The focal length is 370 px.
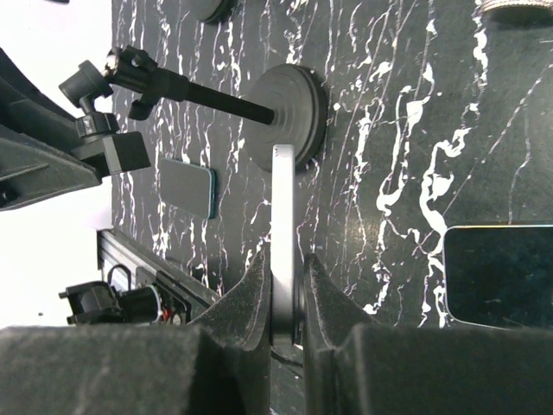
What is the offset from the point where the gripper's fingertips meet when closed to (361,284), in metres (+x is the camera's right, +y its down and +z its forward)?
(0.073, 0.049, 0.191)

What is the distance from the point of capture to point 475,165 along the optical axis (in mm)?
258

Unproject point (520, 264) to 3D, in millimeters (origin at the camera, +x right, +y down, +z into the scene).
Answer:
(159, 37, 234)

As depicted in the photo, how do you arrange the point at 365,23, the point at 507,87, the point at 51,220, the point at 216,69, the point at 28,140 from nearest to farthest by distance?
1. the point at 507,87
2. the point at 28,140
3. the point at 365,23
4. the point at 216,69
5. the point at 51,220

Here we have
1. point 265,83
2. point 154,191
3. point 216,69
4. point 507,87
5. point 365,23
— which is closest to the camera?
point 507,87

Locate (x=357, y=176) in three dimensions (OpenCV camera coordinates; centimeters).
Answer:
(7.3, -2.8, 33.5)

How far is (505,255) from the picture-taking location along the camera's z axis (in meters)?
0.24

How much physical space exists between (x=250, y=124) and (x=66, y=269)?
666mm

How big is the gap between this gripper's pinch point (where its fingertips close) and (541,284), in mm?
181

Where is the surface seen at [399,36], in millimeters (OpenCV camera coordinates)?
(99, -137, 296)

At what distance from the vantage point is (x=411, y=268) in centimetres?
30.1

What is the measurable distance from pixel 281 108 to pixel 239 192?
0.13 meters

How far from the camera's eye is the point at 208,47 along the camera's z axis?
501mm

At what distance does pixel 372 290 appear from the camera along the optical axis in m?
0.33

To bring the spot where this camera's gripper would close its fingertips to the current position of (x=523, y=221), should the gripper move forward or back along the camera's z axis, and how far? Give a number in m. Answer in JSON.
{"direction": "forward", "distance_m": 0.089}

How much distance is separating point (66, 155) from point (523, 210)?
31.2cm

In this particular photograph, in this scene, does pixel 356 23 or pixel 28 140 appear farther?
pixel 356 23

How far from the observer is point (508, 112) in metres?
0.24

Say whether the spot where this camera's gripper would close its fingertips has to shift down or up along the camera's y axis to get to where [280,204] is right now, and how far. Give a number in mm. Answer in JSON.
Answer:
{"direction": "up", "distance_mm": 22}

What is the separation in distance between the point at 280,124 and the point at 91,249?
27.00 inches

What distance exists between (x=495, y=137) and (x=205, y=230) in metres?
0.40

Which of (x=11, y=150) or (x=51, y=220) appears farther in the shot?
(x=51, y=220)

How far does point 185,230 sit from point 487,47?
46.5 cm

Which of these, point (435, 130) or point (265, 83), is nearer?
point (435, 130)

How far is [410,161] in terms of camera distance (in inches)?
11.60

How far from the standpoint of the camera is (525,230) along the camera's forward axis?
0.758ft

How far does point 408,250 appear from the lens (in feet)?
0.99
